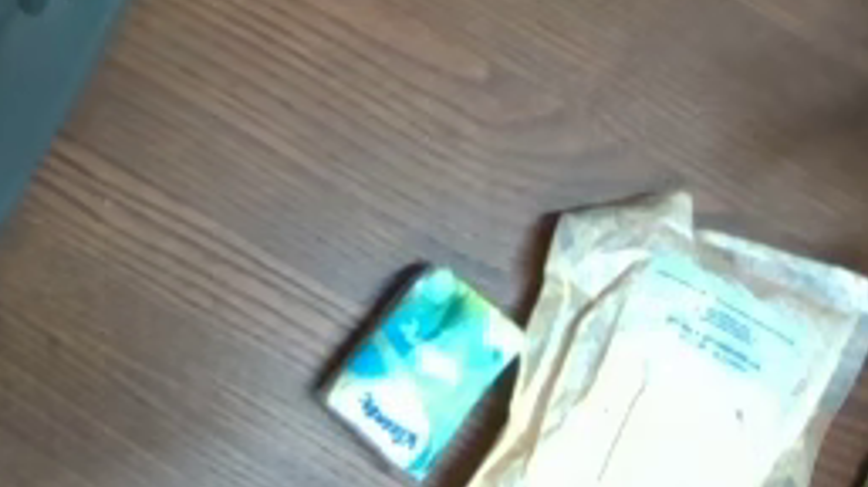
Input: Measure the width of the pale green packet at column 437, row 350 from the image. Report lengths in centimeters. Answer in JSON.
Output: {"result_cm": 5}
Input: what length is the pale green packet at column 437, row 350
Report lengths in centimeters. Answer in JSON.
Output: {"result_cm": 7}
